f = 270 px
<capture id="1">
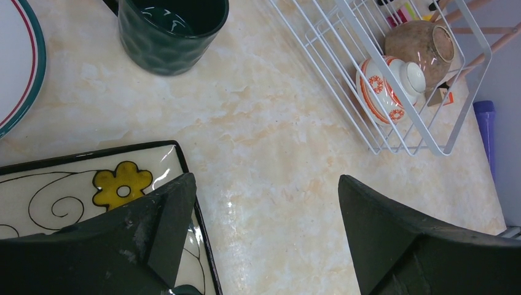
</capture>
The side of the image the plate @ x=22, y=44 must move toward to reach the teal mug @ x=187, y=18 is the right.
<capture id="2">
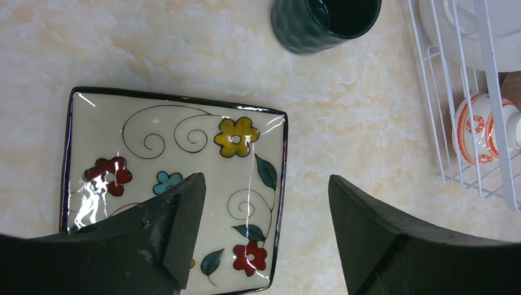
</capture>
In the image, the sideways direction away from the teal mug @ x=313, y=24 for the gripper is left.
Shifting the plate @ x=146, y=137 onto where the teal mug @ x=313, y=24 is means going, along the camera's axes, 16.0 cm right, 10.2 cm up and 2.0 cm back.
